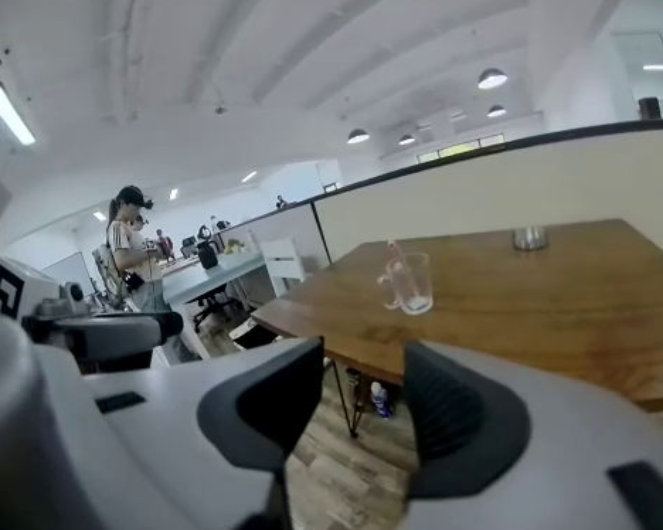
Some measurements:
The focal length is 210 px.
Prompt: Find the depth of the metal dish. Use m.
Response: 0.42 m

Prompt: Depth order question: does the surface at 252,285 come after the cup at 415,282 going away from the camera? True or false?
Response: true

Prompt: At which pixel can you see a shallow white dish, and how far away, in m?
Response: I don't see a shallow white dish.

